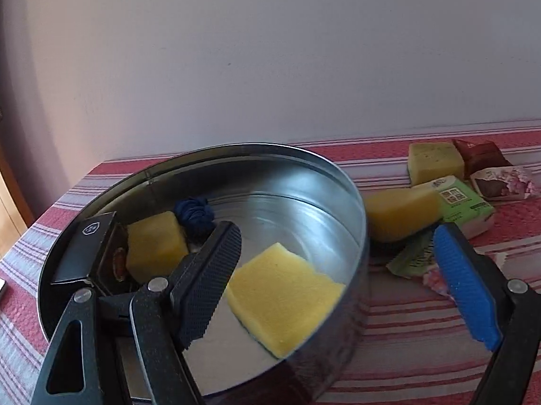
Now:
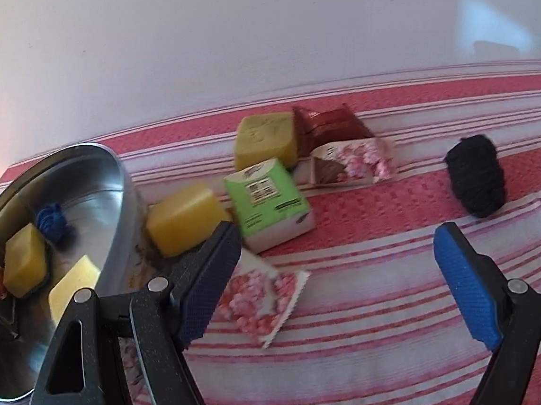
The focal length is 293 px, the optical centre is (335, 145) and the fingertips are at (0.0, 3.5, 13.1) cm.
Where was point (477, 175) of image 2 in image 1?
out of view
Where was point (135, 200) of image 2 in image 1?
[356, 193]
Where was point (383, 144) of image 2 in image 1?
[527, 170]
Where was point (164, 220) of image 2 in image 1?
[393, 207]
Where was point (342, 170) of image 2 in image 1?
[505, 186]
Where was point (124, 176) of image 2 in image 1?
[342, 173]
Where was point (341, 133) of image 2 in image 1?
[493, 161]
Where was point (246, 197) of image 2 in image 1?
[444, 200]
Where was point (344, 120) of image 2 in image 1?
[495, 151]
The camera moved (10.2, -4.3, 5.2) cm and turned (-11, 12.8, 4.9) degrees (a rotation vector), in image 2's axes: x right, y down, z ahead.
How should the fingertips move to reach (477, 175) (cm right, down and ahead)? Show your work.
Same point in image 1: out of view, so can't triangulate
Depth: about 19.2 cm
Right of the camera: about 10.2 cm
Down from the camera: about 2.1 cm
From the fingertips = (right, down, depth) - fingertips = (10.2, 2.1, 19.2) - (0.0, 3.5, 13.1) = (10.2, -1.4, 6.1) cm
Would the fingertips close on that exact spot? no
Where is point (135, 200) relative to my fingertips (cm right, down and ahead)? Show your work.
Same point in image 1: (356, 193)
Lens distortion: too large to triangulate
Depth: about 15.9 cm
Right of the camera: about -13.3 cm
Down from the camera: about 3.7 cm
From the fingertips = (right, down, depth) - fingertips = (-13.3, 3.7, 15.9) - (0.0, 3.5, 13.1) = (-13.3, 0.2, 2.8) cm
Would the fingertips close on that exact spot? no
